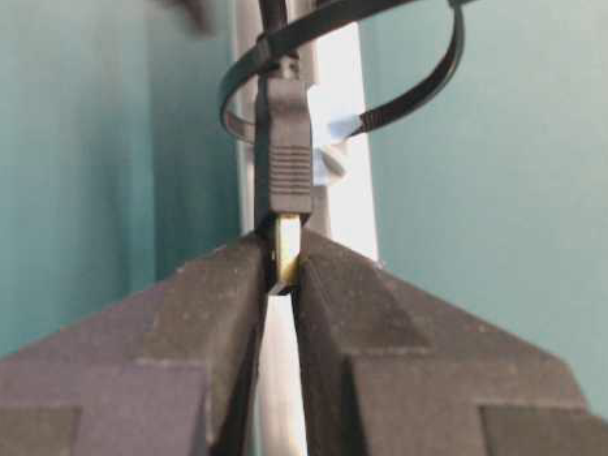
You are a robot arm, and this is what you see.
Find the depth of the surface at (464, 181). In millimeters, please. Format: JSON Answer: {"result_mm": 220}
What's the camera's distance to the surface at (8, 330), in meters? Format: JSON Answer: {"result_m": 0.200}
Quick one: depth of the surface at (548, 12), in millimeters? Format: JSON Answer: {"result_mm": 232}
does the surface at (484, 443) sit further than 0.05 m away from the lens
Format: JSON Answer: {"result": true}
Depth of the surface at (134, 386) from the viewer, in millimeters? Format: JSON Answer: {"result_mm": 76}
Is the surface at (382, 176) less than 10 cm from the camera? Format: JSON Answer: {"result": false}
